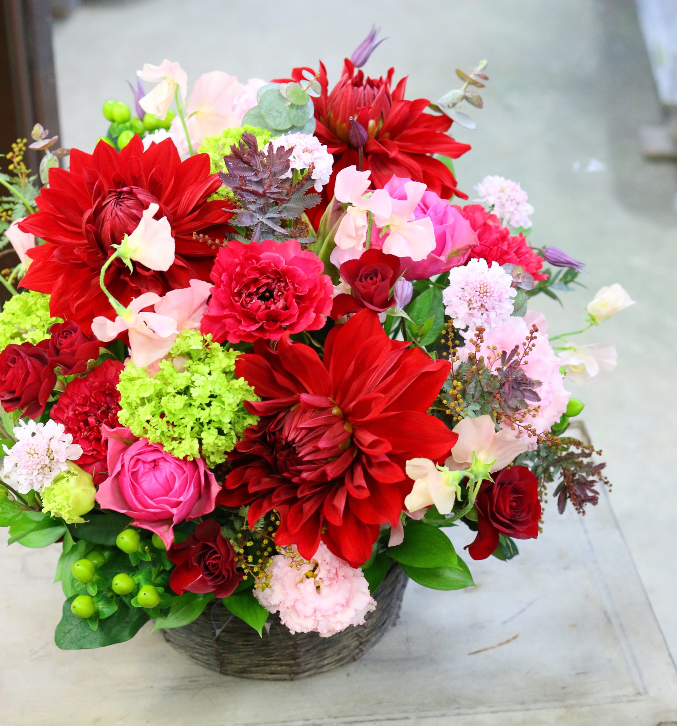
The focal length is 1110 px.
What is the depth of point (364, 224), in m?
0.667
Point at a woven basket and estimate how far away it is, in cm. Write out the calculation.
Position in the image: (279, 643)
Edge pixels: (178, 650), (396, 619)
Size in pixels = √((396 - 178)² + (650 - 619)²) = 220 px
Actual size ≈ 15.8 cm
Depth = focal length × actual size / size in pixels = 1110 × 15.8 / 220 = 79.7 cm
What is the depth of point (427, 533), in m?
0.716
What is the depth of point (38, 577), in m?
0.914
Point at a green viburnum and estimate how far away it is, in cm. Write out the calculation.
Position in the image: (189, 400)
Edge pixels: (121, 393), (257, 400)
Size in pixels = √((257 - 121)² + (400 - 393)²) = 136 px
Actual size ≈ 7.9 cm
Depth = focal length × actual size / size in pixels = 1110 × 7.9 / 136 = 64.5 cm
